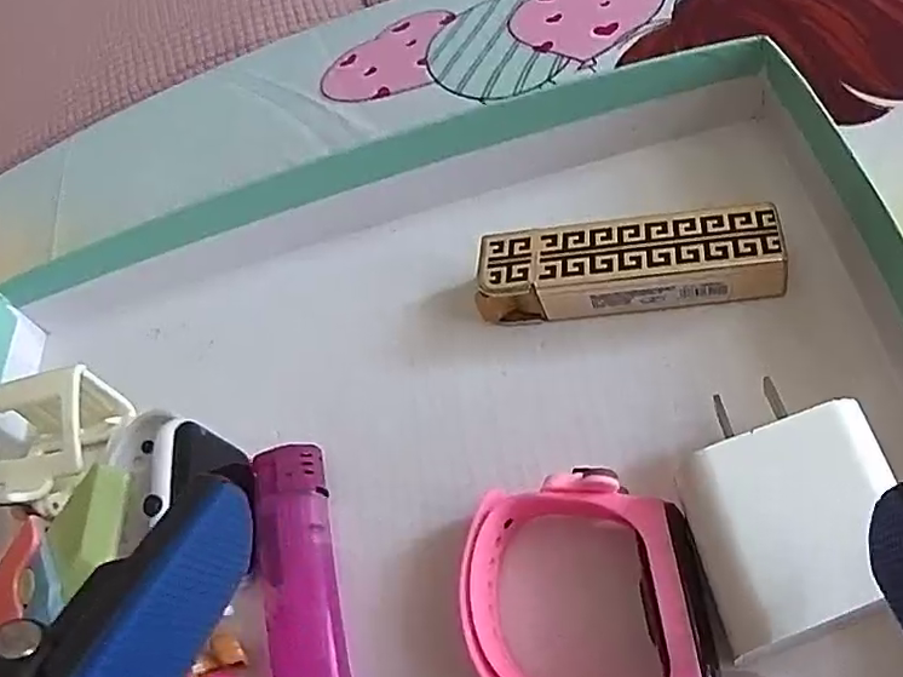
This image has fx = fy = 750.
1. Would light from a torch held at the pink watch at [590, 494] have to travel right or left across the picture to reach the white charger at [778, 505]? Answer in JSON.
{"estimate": "right"}
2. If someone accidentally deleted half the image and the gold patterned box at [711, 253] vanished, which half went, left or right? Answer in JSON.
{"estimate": "right"}
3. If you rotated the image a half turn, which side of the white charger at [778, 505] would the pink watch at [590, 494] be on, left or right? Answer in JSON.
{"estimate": "right"}
